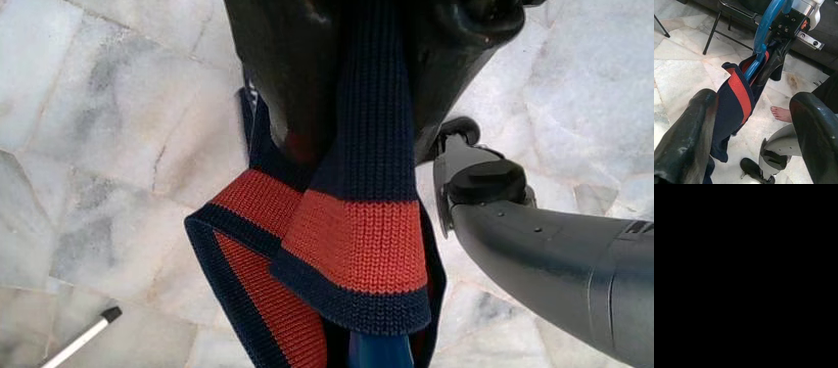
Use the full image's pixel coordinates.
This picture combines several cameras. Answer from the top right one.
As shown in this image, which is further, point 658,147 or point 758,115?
point 758,115

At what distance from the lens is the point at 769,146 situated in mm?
454

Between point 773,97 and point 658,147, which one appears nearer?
point 658,147

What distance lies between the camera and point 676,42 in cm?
109.3

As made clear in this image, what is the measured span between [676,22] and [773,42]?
4.096 feet

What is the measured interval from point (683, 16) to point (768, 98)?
3.302 ft

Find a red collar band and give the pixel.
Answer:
(739, 92)

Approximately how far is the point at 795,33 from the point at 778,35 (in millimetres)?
26

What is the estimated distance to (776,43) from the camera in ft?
0.765

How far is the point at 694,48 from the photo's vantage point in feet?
3.652

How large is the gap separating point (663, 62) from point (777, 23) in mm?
934

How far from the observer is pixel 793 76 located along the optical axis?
4.209 ft

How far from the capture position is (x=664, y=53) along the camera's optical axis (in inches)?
39.55

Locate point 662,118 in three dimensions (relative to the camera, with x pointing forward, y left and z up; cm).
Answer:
(77.2, 42.9, -13.5)

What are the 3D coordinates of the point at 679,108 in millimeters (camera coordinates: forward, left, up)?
(831, 364, -92)

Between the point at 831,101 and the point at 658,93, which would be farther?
the point at 658,93

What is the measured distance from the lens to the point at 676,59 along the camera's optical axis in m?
1.005

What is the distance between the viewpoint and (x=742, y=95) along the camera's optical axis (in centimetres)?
16.7
